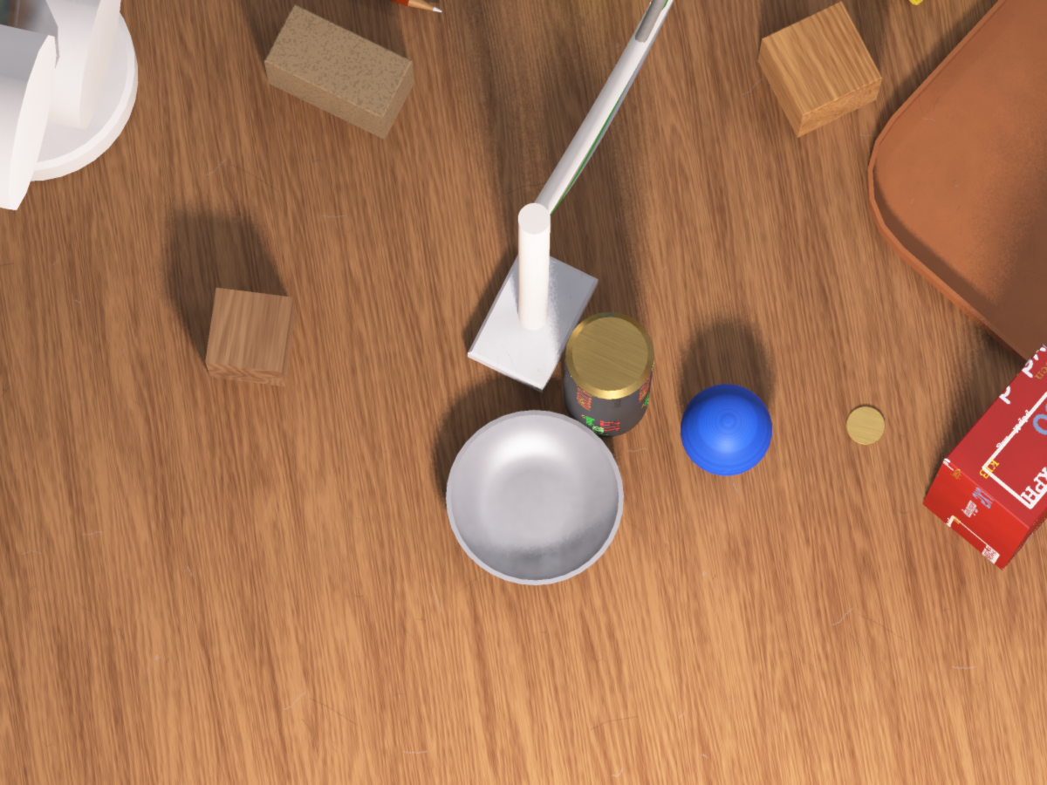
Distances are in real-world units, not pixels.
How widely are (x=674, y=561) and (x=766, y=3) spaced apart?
362 millimetres

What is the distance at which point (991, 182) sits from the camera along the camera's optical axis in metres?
2.975

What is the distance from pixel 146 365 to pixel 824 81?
45.7 cm

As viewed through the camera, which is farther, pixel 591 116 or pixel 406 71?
pixel 406 71

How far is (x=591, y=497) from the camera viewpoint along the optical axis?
9.623 feet

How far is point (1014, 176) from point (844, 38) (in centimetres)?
14.3

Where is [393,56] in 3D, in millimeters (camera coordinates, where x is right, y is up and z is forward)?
(-80, 208, 2936)

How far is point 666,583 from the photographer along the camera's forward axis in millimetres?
2930

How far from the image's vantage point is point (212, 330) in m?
2.912

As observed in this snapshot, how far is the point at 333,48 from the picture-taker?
2937 mm

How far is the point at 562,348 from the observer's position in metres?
2.944

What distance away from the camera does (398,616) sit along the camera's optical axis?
2.925 metres

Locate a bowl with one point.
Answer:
(535, 497)

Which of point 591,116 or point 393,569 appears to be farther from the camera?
point 393,569

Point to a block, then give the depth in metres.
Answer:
(819, 68), 2.935 metres

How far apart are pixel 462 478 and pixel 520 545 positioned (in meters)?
0.055

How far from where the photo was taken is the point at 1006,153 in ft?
9.773

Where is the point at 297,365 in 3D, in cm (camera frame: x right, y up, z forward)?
(-14.1, 1.7, 295.6)
